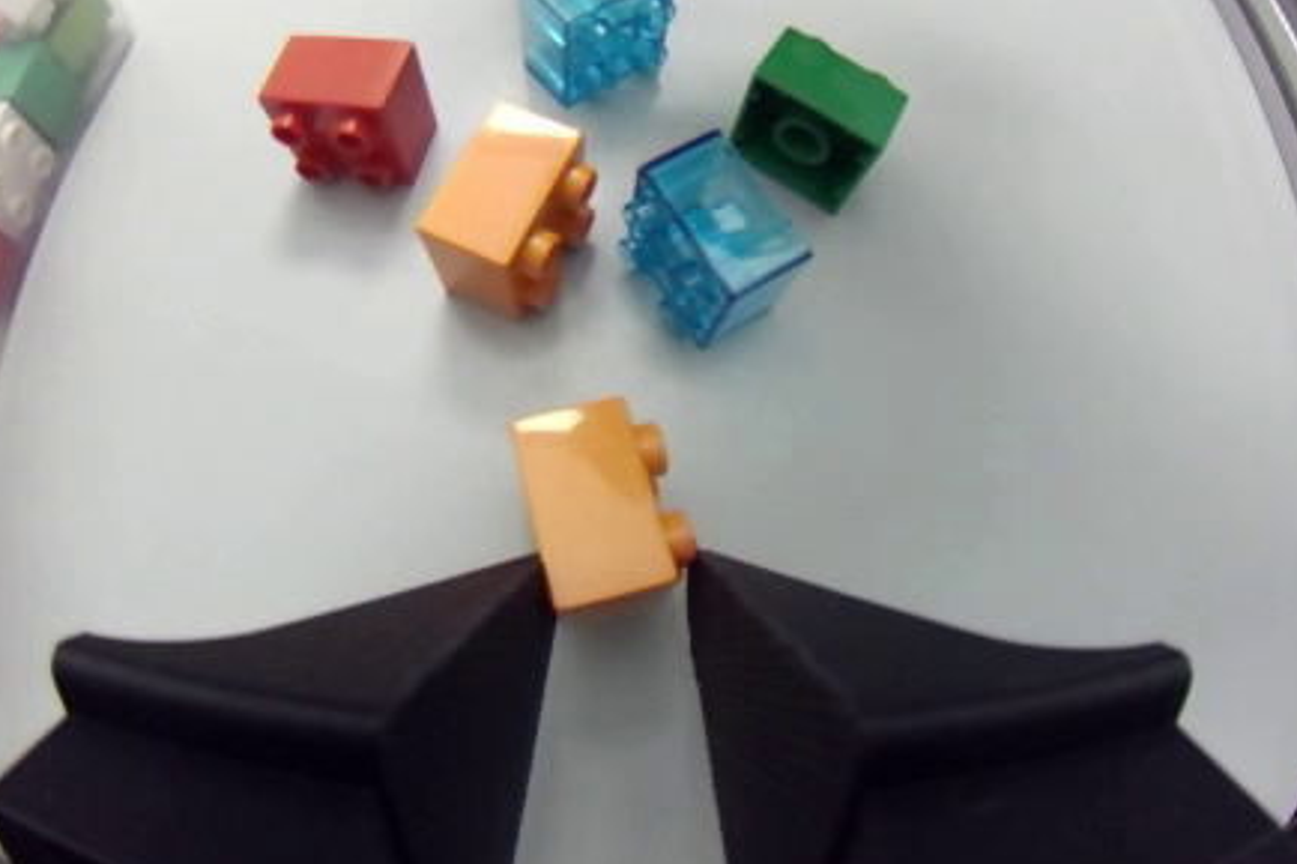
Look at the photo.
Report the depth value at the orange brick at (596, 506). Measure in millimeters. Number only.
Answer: 98
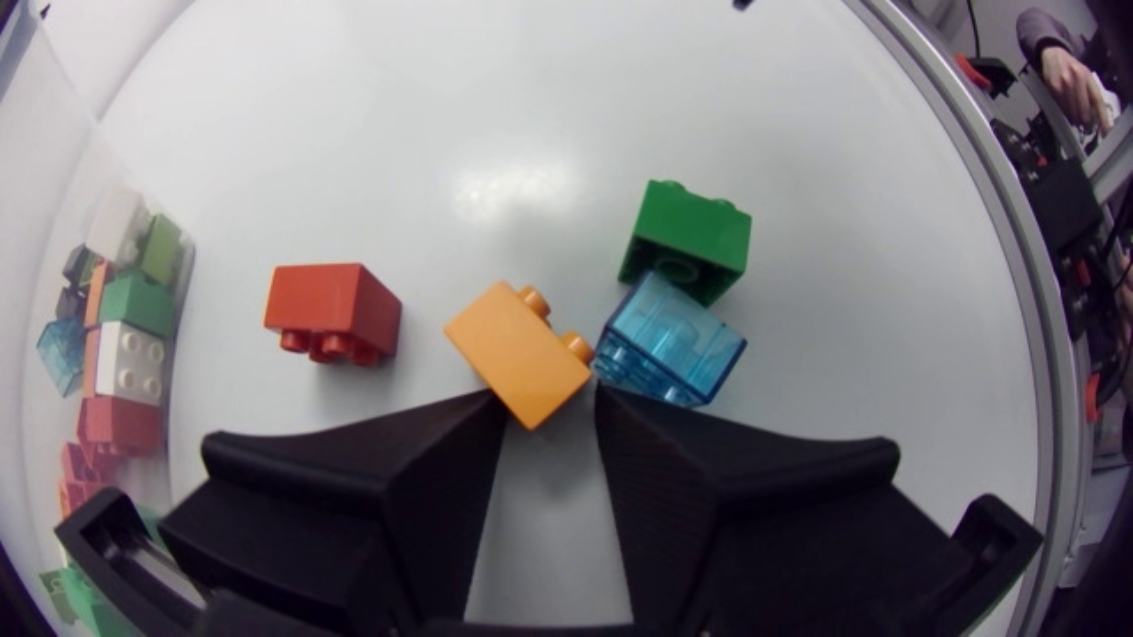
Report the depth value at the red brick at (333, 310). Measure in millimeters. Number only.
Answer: 93
